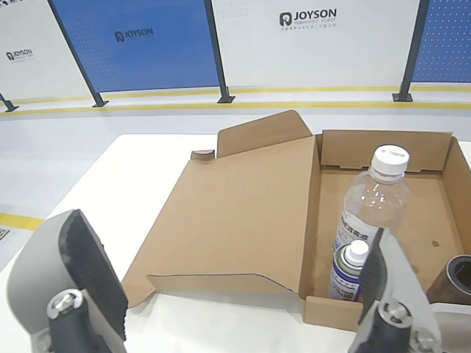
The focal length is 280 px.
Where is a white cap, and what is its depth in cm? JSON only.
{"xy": [390, 161], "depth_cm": 24.9}
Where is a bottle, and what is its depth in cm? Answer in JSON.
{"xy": [376, 197], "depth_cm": 27.3}
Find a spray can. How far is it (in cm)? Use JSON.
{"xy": [348, 262], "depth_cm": 28.0}
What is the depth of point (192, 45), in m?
2.329
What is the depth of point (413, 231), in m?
0.404
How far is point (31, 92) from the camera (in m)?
3.220
